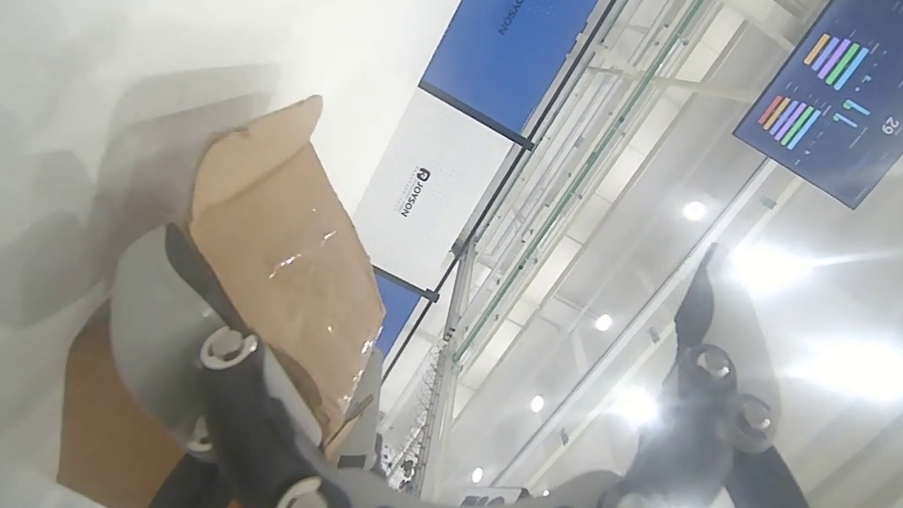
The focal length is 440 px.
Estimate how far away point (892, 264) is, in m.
3.451
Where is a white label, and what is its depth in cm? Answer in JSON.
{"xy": [443, 158], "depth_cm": 312.1}
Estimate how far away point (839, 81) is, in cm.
272.6
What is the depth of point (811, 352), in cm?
392.3
